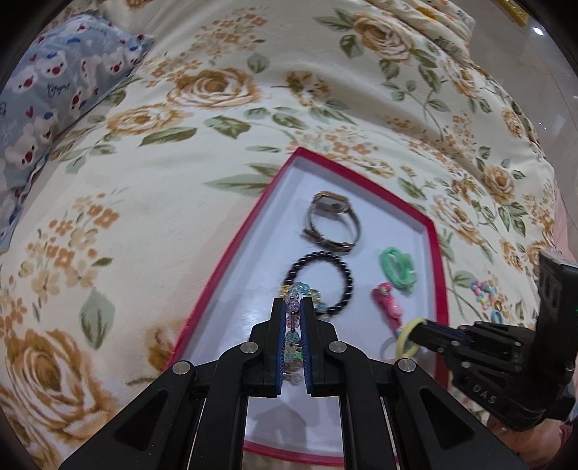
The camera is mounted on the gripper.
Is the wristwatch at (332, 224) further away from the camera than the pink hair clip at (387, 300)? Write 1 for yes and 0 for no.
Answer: 1
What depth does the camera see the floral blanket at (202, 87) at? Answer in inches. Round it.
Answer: 13 inches
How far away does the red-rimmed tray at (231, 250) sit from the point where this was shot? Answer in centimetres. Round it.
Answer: 15 centimetres
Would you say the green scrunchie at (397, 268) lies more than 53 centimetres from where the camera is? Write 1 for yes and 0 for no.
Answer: 0
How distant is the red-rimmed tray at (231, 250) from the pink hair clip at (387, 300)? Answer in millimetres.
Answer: 143 millimetres
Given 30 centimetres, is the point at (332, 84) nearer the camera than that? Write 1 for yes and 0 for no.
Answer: 0
